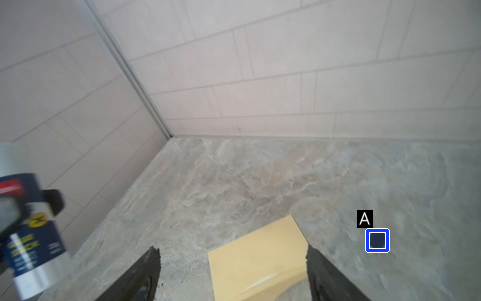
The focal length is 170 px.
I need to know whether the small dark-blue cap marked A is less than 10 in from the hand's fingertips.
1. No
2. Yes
1
